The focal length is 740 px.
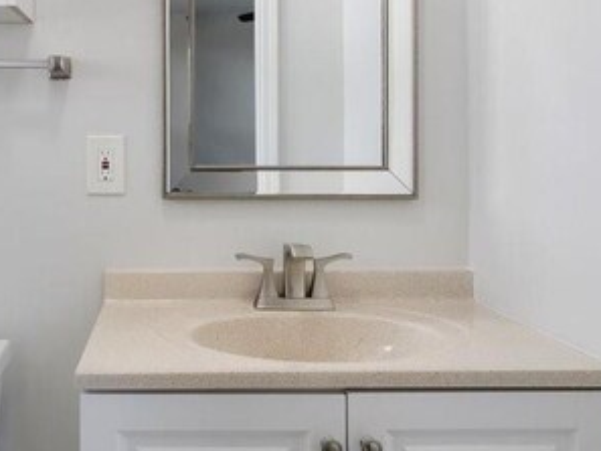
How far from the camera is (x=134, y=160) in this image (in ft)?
5.10

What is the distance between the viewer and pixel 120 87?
1532mm

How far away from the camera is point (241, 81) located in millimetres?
1573

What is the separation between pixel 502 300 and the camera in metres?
1.57

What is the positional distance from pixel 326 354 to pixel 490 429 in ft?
1.33

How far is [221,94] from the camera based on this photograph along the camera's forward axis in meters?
1.57

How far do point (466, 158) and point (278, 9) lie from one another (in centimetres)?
52

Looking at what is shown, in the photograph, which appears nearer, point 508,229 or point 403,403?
point 403,403

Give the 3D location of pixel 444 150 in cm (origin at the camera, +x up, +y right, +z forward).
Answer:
(17, 30, 169)

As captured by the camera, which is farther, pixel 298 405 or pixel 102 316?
pixel 102 316

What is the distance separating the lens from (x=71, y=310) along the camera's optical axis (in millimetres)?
1562

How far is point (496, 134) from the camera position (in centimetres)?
155

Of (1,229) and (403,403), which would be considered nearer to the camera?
(403,403)

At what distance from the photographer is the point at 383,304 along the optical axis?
1.65 metres

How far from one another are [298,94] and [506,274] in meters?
0.54

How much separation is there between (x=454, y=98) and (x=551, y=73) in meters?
0.35

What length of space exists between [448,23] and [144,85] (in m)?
0.67

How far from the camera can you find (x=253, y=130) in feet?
5.23

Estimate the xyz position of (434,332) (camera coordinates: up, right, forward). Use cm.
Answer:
(-19, 23, 145)

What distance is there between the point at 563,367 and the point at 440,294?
0.50 metres

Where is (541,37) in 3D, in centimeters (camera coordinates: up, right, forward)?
(33, 41, 136)
